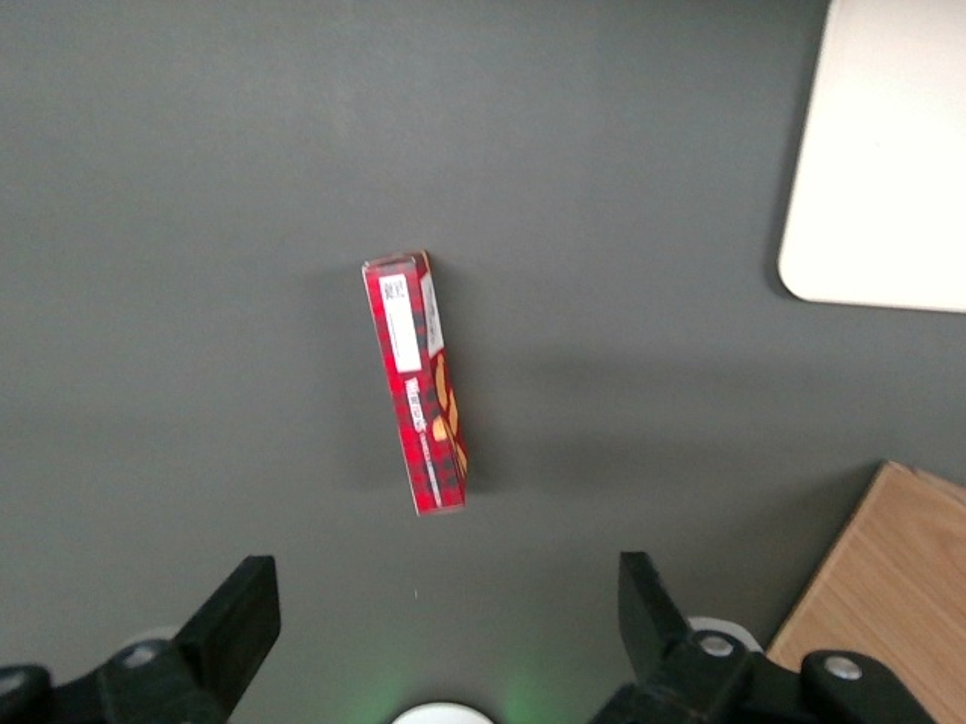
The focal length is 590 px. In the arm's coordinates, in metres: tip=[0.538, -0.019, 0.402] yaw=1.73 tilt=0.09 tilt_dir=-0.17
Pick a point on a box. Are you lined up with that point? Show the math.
Box: at (420, 380)
Spot straight below the gripper: (484, 318)
Error right in the picture ≈ -0.049 m
Error up in the picture ≈ -0.034 m
Picture right, in the arm's axes = (cos(yaw), sin(yaw)) = (cos(1.73), sin(1.73)) = (-0.159, 0.987)
Picture up, in the arm's axes = (-sin(yaw), cos(yaw)) = (-0.987, -0.159)
Move = error right * picture right + error up * picture up = -0.049 * (-0.159, 0.987) + (-0.034) * (-0.987, -0.159) = (0.041, -0.043) m
Goal = tip + move = (0.538, -0.019) + (0.041, -0.043) = (0.579, -0.062) m
Length of the move = sqrt(0.041^2 + (-0.043)^2) = 0.059 m
Lined up (within 0.02 m)? 0.059 >= 0.02, so no
